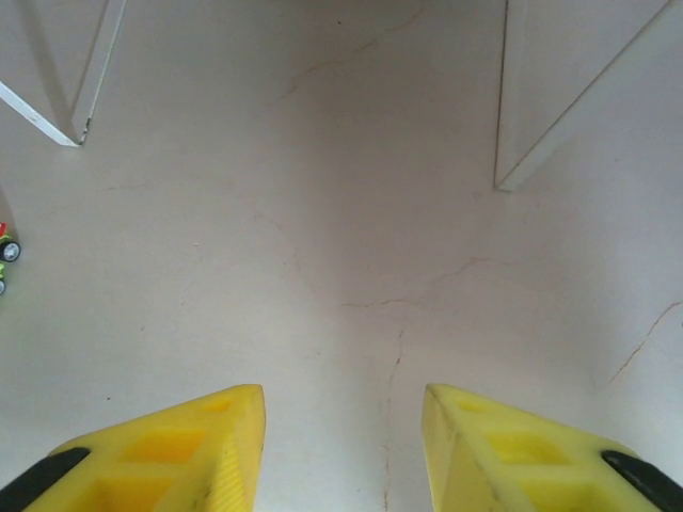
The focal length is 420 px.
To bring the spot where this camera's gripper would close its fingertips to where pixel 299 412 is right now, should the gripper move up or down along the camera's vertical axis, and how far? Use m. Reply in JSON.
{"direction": "down", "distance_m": 0.055}

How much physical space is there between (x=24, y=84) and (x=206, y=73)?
0.13m

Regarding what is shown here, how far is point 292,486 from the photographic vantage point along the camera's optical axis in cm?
22.9

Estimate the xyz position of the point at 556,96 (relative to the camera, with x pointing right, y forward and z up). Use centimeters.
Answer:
(14.5, 27.9, 10.7)

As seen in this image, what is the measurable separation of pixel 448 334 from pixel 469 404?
0.17 metres

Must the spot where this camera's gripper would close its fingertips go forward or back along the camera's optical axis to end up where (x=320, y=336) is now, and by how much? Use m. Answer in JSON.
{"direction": "forward", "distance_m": 0.152}

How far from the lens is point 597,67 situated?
0.931 ft

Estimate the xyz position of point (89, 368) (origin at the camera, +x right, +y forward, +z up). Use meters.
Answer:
(-0.147, 0.244, -0.066)

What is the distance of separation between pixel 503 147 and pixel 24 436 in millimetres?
334

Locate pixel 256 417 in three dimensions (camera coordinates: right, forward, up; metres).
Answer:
(-0.017, 0.086, -0.033)

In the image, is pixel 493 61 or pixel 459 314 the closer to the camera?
pixel 459 314

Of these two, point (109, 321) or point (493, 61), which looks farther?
point (493, 61)

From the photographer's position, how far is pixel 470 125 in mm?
276

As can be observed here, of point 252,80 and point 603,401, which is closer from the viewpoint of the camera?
point 603,401

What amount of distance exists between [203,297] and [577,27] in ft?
1.03

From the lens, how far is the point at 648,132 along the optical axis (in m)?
0.27

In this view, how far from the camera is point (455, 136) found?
27.4 cm

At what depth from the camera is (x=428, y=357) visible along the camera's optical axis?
0.797 ft

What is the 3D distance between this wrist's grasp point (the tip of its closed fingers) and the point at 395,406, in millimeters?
155

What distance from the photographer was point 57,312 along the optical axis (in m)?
0.25

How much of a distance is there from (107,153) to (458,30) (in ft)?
0.83

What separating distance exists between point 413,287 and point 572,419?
0.379 ft

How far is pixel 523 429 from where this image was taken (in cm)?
7.0

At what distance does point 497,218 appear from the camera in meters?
0.26

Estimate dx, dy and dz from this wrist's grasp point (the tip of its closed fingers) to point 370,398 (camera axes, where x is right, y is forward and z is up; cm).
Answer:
(1.6, 14.4, -4.7)
